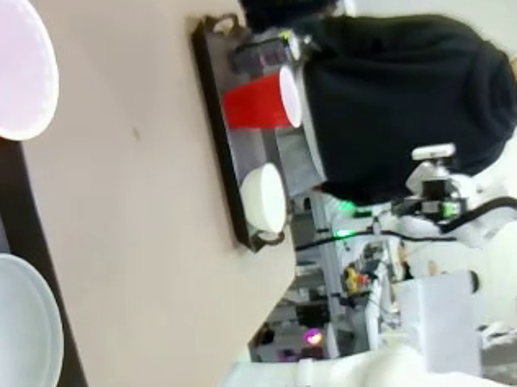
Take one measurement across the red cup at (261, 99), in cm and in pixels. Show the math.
Actual span ≈ 8.1 cm
Opposite edges: (258, 78), (265, 128)
Span in the image = sqrt((265 - 258)^2 + (128 - 78)^2) = 50 px
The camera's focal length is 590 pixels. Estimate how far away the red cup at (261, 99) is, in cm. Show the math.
Depth = focal length * actual span / span in the image = 590 * 8.1 / 50 = 95.6 cm
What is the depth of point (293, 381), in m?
1.063
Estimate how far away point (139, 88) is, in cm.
72.0
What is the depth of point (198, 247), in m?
0.812
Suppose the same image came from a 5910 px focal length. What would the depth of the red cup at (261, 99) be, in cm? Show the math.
Depth = focal length * actual span / span in the image = 5910 * 8.1 / 50 = 957.4 cm
